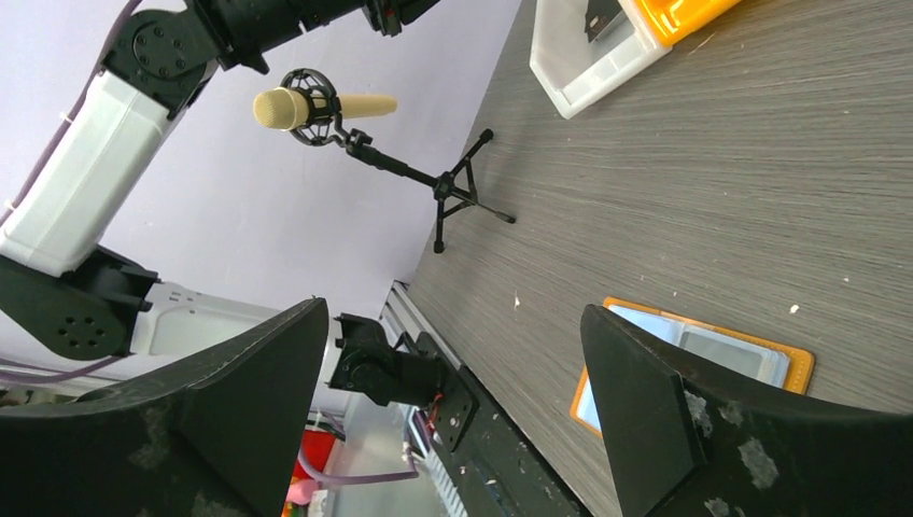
### Which way is the orange cover at pixel (800, 355) from the fingertips, left or right, and how far? I need it in centimetres. Use signs: + is left.
-18.8

### Quick check: fingertips to the orange cover at pixel (800, 355), along the approach axis, how far? I need it in centimetres.
3.7

